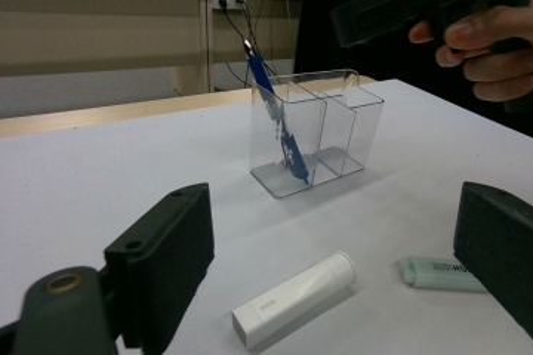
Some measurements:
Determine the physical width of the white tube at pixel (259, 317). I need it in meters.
Approx. 0.023 meters.
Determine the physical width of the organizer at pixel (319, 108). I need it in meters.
Approx. 0.130 meters.
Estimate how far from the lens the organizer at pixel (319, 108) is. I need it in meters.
Approx. 0.279 meters.
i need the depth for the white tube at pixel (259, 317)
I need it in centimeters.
Approx. 19.2 centimeters.
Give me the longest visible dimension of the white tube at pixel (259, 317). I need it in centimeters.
Approx. 8.9 centimeters.
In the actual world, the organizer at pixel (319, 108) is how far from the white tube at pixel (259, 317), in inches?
Approx. 6.8 inches.
